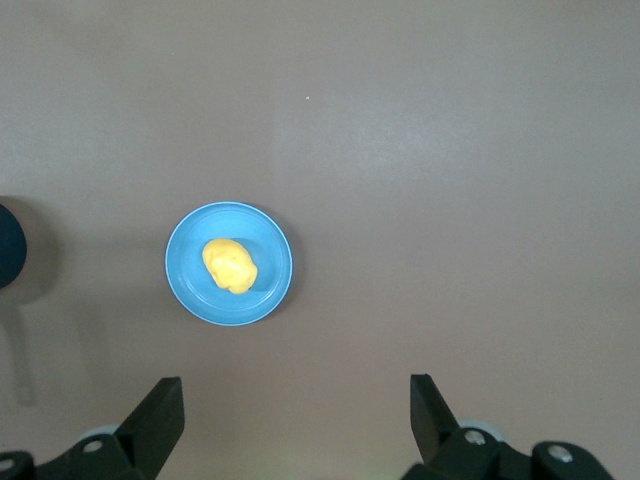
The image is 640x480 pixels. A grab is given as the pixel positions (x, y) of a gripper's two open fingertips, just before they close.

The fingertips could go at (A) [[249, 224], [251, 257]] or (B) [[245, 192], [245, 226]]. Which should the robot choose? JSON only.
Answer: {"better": "B", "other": "misses"}

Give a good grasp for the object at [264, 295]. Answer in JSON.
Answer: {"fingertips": [[171, 301], [202, 278]]}

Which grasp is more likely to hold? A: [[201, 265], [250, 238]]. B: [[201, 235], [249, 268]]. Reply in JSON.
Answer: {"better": "A", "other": "finger_hits_object"}

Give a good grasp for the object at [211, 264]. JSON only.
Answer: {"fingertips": [[209, 276], [256, 250]]}

